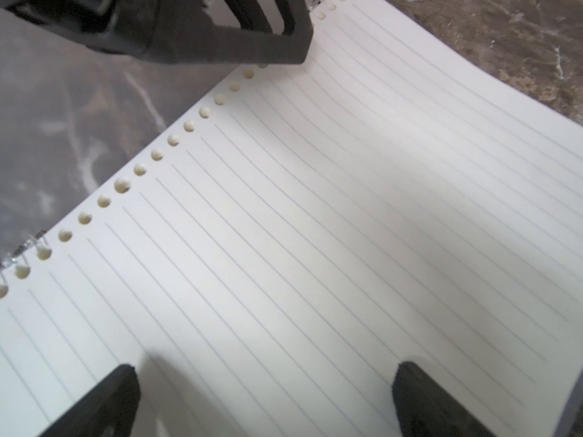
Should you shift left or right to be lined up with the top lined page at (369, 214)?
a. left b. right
b
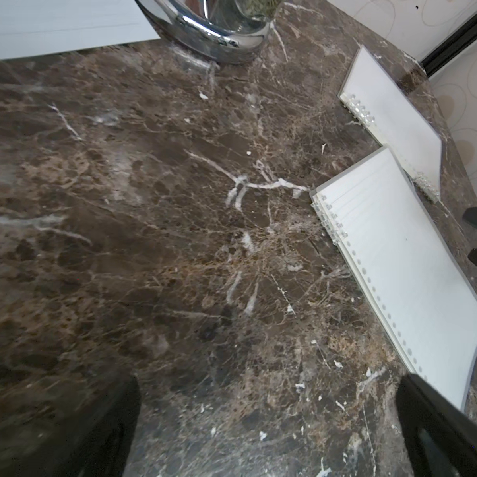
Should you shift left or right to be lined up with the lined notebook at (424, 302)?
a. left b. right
b
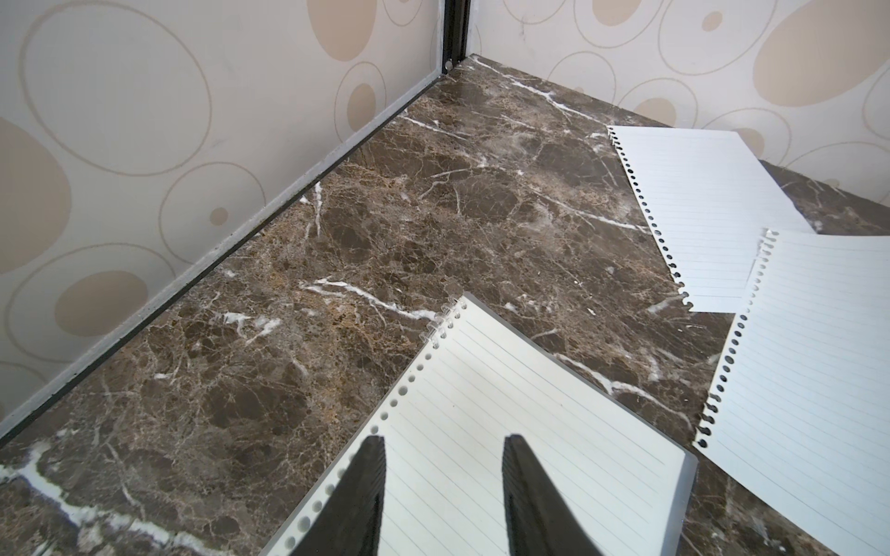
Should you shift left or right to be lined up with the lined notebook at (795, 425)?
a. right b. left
a
